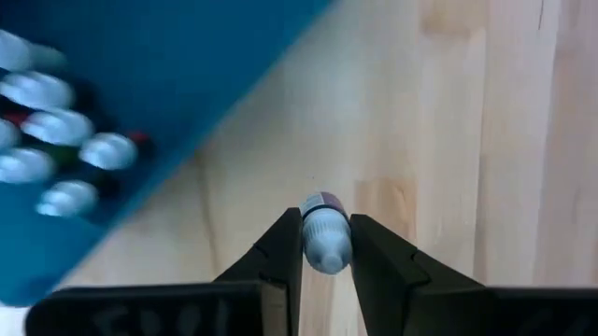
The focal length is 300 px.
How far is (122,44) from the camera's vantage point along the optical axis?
179 mm

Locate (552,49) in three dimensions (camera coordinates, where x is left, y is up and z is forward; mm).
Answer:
(-163, 79, 194)

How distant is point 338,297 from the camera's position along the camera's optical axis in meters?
0.222

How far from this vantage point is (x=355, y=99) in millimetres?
194

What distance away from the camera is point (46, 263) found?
161 millimetres

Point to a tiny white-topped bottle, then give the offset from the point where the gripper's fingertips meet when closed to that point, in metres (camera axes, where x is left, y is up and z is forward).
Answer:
(325, 232), offset (0.003, 0.001, -0.018)

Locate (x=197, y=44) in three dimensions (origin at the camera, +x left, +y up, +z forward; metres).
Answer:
(0.063, 0.077, 0.182)

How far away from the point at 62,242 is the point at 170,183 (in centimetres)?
6.9

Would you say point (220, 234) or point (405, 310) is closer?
point (405, 310)

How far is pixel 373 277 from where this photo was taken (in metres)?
0.082

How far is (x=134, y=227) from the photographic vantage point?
204 mm

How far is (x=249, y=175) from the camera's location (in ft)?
0.658

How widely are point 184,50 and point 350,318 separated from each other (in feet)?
0.713

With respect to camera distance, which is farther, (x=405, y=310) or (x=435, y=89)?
(x=435, y=89)

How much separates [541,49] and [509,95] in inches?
1.35

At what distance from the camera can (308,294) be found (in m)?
0.220

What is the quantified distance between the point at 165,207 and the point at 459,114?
0.205 metres
